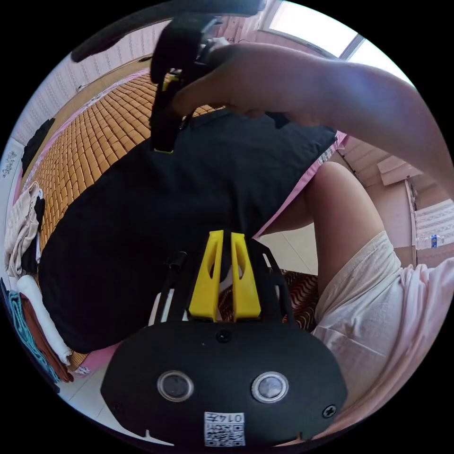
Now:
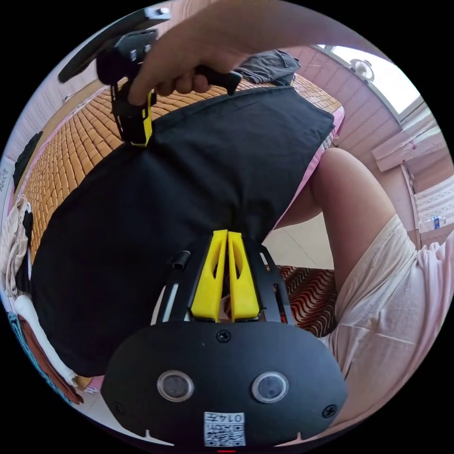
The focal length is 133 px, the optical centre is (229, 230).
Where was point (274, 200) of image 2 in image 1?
[262, 208]
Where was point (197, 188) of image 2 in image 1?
[198, 193]
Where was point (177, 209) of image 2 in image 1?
[180, 209]
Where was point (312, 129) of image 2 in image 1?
[311, 143]
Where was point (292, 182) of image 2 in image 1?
[281, 193]
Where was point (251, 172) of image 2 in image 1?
[245, 183]
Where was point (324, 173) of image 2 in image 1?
[318, 185]
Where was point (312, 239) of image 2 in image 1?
[308, 246]
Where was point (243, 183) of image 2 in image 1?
[236, 191]
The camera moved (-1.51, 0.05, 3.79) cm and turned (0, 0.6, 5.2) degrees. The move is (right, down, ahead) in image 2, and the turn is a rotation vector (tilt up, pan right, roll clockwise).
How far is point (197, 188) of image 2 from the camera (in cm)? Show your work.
Same point in image 1: (198, 193)
Lens distortion: small
Without the rotation = (198, 193) rotated by (0, -0.6, -5.2) degrees = (193, 196)
Parallax in y = 196 - 188 = 8 px, too small to triangulate
Depth by eye ≈ 15.6 cm
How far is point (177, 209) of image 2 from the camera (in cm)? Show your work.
Same point in image 1: (180, 209)
Lens distortion: small
Without the rotation = (180, 209) rotated by (0, -0.6, -5.2) degrees = (177, 214)
Parallax in y = 214 - 209 = 5 px, too small to triangulate
Depth by eye ≈ 14.5 cm
